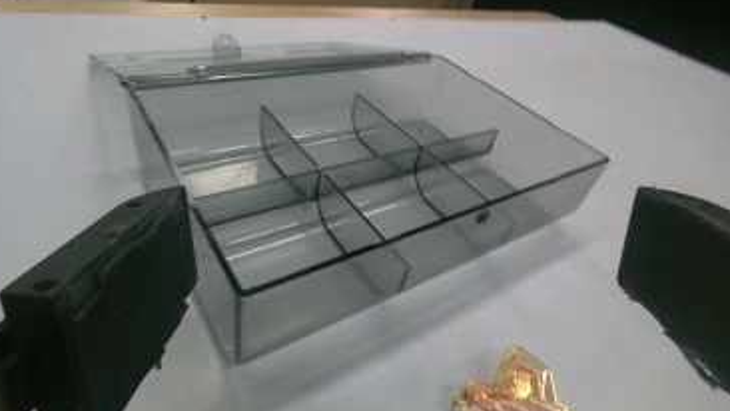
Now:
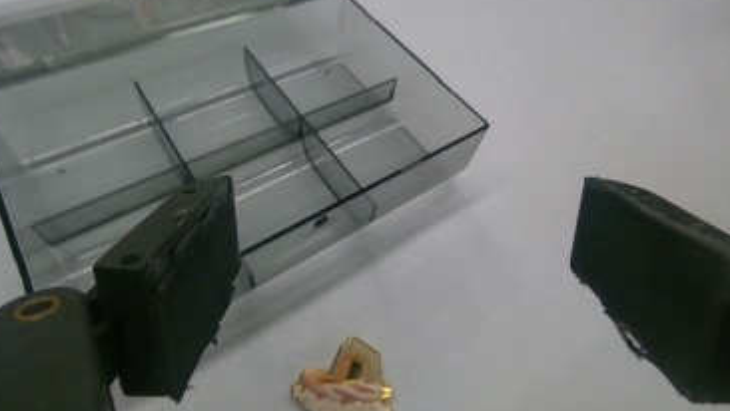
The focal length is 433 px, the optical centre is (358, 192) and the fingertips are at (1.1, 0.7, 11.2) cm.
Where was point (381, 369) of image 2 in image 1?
[552, 388]
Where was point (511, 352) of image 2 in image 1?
[677, 389]
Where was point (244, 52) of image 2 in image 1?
[355, 98]
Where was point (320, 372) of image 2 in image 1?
[485, 385]
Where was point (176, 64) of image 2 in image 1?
[296, 98]
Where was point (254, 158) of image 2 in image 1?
[370, 184]
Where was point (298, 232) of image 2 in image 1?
[458, 224]
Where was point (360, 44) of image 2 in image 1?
[456, 103]
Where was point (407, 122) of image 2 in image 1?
[505, 173]
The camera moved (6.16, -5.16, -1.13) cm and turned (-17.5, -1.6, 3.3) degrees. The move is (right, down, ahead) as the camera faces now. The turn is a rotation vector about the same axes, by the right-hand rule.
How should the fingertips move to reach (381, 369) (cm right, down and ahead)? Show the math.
Match in image 1: (552, 388)
Lens distortion: small
With the camera's turn undone = (552, 388) rotated by (17.5, 1.6, -3.3) degrees = (557, 235)
Parallax in x = 557 - 381 = 176 px
Pixels from centre = 557 - 358 = 199 px
Depth = (focal length × move right - pixels from centre × move ahead) / parallax = (433 × 6.16 - 199 × (-1.13)) / 176 = (2667.28 - (-224.87)) / 176 = 2892.15 / 176 = 16.4 cm
Right of the camera = (x - centre x) × depth / focal length = (381 - 358) × 16.4 / 433 = 0.9 cm
Down from the camera = (y - centre y) × depth / focal length = (369 - 192) × 16.4 / 433 = 6.7 cm
From the fingertips = (right, down, depth) - fingertips = (0.9, 6.7, 16.4) - (1.1, 0.7, 11.2) = (-0.2, 6.0, 5.2) cm
If I closed now, would that point be between the fingertips? no
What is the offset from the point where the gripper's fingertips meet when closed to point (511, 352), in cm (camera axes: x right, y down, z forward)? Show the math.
Match in image 1: (677, 389)
Lens distortion: small
With the camera's turn undone = (677, 389) rotated by (17.5, 1.6, -3.3) degrees = (676, 230)
Parallax in x = 676 - 511 = 165 px
Pixels from centre = 676 - 358 = 318 px
Depth = (focal length × move right - pixels from centre × move ahead) / parallax = (433 × 6.16 - 318 × (-1.13)) / 165 = (2667.28 - (-359.34)) / 165 = 3026.62 / 165 = 18.3 cm
Right of the camera = (x - centre x) × depth / focal length = (511 - 358) × 18.3 / 433 = 6.5 cm
Down from the camera = (y - centre y) × depth / focal length = (352 - 192) × 18.3 / 433 = 6.8 cm
From the fingertips = (right, down, depth) - fingertips = (6.5, 6.8, 18.3) - (1.1, 0.7, 11.2) = (5.4, 6.1, 7.1) cm
If I closed now, would that point be between the fingertips? no
